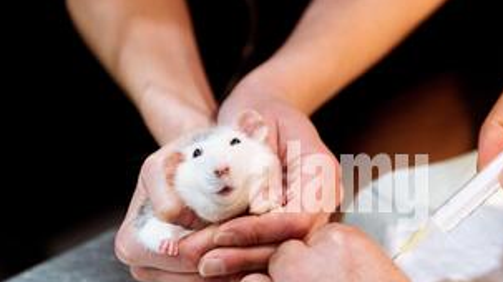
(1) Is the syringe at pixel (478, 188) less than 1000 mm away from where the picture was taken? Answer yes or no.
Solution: yes
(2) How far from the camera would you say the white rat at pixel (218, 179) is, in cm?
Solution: 57.0 cm
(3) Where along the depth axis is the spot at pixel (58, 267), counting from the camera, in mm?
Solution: 734 mm
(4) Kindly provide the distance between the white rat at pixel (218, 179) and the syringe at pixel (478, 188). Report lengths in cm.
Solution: 14.6 cm
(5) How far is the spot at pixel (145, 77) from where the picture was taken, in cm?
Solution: 74.3 cm
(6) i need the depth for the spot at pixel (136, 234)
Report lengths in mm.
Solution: 619 mm
